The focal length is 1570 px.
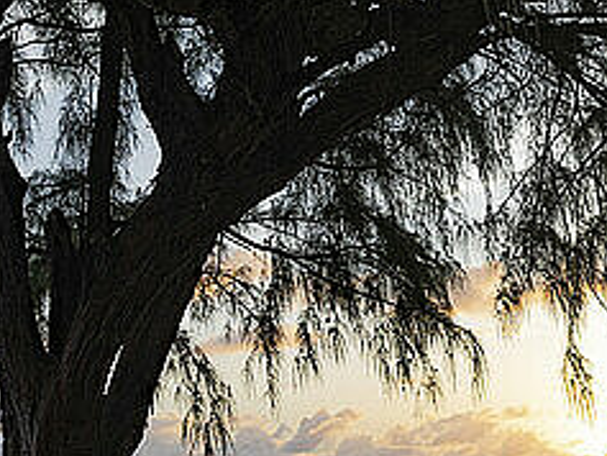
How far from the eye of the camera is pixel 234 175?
16.4 ft

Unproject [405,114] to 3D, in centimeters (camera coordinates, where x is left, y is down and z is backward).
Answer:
(-44, -49, -675)

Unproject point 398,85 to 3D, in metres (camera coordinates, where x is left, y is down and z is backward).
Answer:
(-0.29, -0.43, -4.84)

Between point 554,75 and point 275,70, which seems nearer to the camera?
point 275,70

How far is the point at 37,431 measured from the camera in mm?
5187

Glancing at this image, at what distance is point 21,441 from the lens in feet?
17.7

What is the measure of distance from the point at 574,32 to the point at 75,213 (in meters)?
2.99

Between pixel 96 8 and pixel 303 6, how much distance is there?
1.59 m

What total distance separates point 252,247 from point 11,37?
160 cm

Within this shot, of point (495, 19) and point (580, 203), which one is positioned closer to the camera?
point (495, 19)

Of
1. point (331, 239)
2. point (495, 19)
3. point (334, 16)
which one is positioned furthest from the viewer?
point (331, 239)

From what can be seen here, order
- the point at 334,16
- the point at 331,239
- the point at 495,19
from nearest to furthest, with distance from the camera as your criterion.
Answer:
the point at 495,19, the point at 334,16, the point at 331,239

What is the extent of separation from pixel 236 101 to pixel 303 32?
31 cm

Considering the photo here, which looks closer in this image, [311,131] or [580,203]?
[311,131]

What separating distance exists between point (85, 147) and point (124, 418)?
2358mm

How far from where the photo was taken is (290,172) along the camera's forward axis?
16.7ft

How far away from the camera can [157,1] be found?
492cm

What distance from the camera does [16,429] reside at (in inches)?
217

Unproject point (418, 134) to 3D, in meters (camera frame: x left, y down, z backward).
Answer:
(-0.49, -0.40, -6.72)

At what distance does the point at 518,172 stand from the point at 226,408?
6.26ft

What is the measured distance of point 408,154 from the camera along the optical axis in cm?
678

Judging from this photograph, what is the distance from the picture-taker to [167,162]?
5.41m

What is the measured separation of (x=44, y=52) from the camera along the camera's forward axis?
7125 mm
